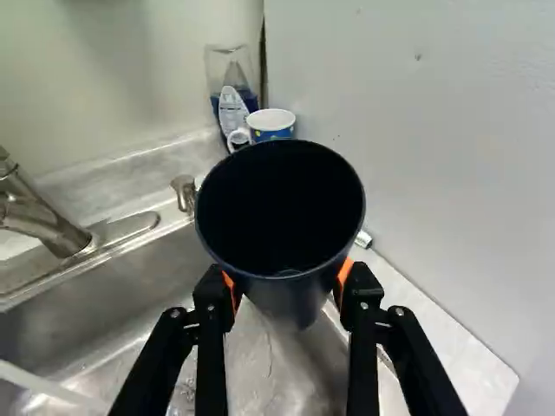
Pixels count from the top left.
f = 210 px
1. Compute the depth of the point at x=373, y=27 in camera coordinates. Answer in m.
It's roughly 0.215 m from the lens.
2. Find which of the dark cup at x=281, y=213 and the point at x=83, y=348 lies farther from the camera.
The point at x=83, y=348 sits farther back.
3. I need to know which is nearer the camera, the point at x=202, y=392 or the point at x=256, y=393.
The point at x=202, y=392 is in front.
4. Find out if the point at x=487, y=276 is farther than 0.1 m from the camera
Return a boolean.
True
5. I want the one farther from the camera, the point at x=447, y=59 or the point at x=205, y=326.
The point at x=447, y=59 is farther.
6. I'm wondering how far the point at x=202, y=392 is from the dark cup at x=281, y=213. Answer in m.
0.111 m
